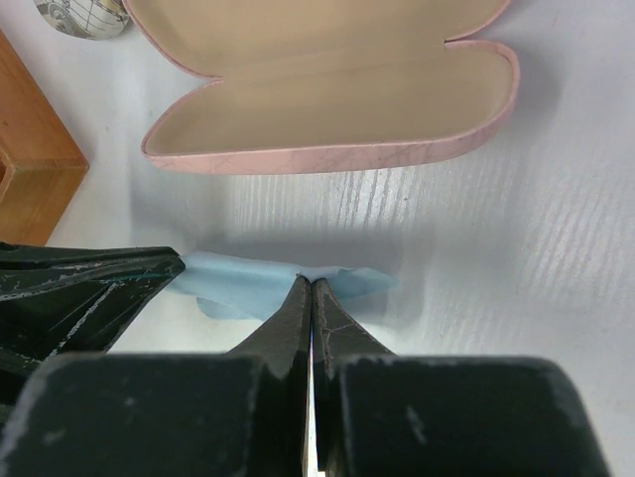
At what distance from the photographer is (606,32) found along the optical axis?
0.429 ft

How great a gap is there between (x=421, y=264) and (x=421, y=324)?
29mm

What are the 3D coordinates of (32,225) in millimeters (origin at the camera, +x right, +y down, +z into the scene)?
(-212, -11, 285)

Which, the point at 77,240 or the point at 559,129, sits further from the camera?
the point at 77,240

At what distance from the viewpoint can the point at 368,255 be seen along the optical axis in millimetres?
188

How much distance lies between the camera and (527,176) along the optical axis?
0.493ft

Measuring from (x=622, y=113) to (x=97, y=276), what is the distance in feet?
0.76

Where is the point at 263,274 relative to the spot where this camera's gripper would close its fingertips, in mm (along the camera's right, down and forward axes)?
(-25, 0, 43)

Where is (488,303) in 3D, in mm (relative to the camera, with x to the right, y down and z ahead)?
(74, 28, 167)

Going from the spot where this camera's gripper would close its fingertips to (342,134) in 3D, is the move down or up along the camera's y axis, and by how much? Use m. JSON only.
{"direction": "up", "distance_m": 0.060}

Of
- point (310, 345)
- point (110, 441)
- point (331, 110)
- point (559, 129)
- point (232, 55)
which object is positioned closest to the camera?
point (110, 441)

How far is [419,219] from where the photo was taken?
17.3 cm

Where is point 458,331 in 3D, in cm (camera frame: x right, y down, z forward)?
(6.4, 4.1, 17.5)

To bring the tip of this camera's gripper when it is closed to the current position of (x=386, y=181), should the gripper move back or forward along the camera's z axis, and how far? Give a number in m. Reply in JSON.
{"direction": "forward", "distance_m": 0.027}

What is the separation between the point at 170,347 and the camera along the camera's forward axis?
272 mm

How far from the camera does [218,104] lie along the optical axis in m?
0.20

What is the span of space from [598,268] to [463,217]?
0.05 metres

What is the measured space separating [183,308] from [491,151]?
0.21 metres

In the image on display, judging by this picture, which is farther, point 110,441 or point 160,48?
point 160,48

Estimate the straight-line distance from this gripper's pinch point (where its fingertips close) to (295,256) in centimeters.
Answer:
6.0

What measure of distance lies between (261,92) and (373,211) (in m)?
0.08

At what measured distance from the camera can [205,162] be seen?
158 millimetres

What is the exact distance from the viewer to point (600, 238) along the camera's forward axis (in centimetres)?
14.3

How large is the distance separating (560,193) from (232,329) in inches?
7.40

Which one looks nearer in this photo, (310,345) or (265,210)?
(310,345)

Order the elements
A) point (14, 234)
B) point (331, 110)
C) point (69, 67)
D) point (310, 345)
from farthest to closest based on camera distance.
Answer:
point (14, 234) > point (69, 67) > point (331, 110) > point (310, 345)

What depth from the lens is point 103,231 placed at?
27.9 cm
